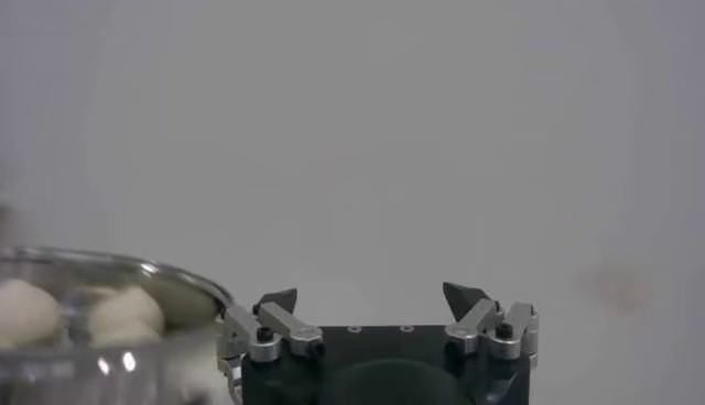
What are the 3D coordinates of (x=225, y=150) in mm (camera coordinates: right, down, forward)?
(-240, -109, 669)

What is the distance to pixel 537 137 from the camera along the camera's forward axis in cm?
49.6

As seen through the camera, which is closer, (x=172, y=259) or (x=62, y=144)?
(x=172, y=259)

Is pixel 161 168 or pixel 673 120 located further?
pixel 161 168

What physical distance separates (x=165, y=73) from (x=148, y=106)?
77 millimetres

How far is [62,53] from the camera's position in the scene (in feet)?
2.671

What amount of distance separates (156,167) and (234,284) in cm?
29.3

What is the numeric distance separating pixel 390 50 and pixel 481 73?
15.1cm

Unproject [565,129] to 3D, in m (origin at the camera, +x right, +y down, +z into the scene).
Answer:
(0.284, -0.108, 0.486)

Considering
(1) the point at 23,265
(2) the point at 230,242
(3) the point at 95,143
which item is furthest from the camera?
(3) the point at 95,143

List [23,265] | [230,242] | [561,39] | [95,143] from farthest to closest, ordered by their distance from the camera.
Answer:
[95,143] > [230,242] > [561,39] > [23,265]

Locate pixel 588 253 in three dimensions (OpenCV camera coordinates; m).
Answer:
(0.303, 0.058, 0.468)

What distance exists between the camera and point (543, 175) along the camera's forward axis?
49.0cm

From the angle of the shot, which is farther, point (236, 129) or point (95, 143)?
point (95, 143)

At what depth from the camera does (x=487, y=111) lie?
51.8 cm

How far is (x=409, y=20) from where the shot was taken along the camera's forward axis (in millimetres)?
578

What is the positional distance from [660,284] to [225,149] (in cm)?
68.8

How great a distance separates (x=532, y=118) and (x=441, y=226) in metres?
0.195

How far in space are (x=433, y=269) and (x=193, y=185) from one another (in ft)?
1.535

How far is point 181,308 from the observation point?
1.473ft

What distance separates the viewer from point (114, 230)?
0.717m

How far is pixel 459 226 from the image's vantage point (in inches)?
20.38

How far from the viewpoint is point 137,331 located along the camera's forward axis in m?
0.394
